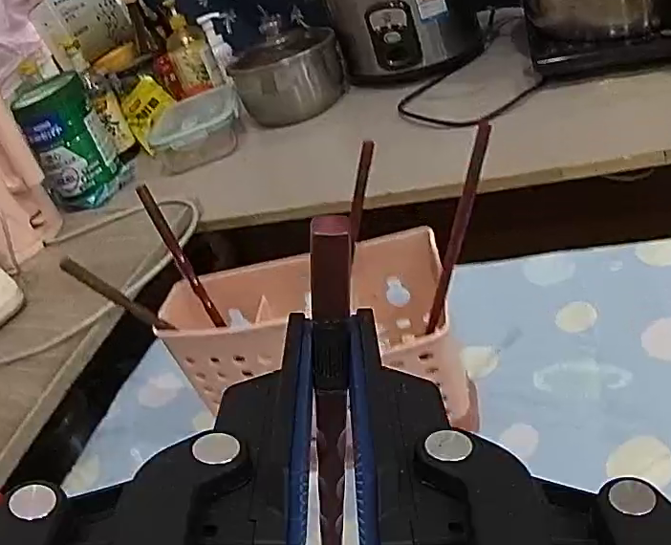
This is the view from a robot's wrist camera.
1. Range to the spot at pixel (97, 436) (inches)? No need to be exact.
21 inches
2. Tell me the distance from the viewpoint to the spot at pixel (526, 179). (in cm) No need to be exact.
60 centimetres
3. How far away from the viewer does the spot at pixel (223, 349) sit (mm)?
370 millimetres
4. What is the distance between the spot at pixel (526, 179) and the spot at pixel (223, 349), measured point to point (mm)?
389 millimetres
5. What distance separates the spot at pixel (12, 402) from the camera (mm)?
507 millimetres
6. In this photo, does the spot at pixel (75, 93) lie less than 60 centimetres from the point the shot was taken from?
nope
